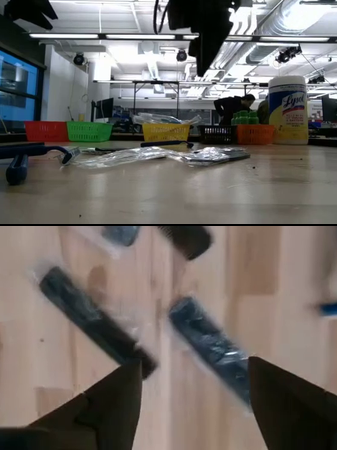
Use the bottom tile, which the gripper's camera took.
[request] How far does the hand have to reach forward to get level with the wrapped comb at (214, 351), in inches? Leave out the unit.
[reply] 4.6
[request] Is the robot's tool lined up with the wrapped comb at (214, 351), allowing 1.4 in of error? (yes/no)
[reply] No
